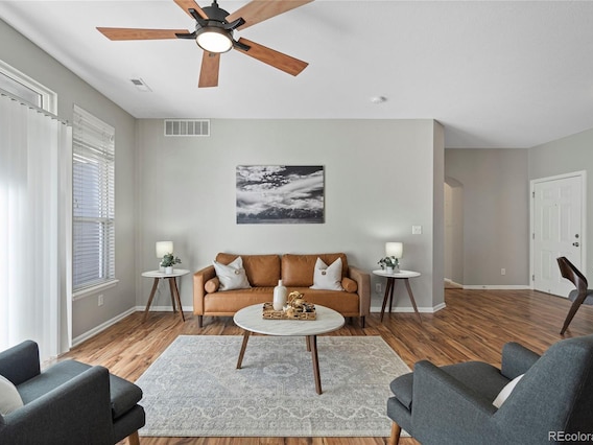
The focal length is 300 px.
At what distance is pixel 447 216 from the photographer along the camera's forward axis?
7139mm

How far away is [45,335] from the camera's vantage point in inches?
98.7

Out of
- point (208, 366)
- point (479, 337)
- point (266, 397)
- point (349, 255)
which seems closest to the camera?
point (266, 397)

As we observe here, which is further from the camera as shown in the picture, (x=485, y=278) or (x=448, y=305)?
(x=485, y=278)

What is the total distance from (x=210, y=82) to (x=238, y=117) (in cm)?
189

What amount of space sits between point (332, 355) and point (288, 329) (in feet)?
2.92

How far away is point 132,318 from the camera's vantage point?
394 centimetres

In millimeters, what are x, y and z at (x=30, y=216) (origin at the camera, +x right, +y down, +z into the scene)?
(-2196, -49, 2377)

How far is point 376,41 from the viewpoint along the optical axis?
2.54 metres

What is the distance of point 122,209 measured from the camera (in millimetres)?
3959

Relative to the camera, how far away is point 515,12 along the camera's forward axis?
224 cm

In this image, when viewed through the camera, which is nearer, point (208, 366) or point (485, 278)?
point (208, 366)

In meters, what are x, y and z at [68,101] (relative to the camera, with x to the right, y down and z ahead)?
(-2.31, -1.22, 2.94)

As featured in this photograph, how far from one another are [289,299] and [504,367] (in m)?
1.60

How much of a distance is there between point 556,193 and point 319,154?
14.8 ft

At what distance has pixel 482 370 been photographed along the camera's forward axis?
174cm

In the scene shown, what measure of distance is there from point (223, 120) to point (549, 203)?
600cm

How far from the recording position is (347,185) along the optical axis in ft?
14.7

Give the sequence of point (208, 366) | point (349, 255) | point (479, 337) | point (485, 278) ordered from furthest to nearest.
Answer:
1. point (485, 278)
2. point (349, 255)
3. point (479, 337)
4. point (208, 366)

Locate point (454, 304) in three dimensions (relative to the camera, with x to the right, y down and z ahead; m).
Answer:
(2.52, 1.31, 4.96)

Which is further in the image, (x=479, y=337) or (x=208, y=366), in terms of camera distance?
(x=479, y=337)

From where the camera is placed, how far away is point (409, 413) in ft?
4.94

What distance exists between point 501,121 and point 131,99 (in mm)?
5157
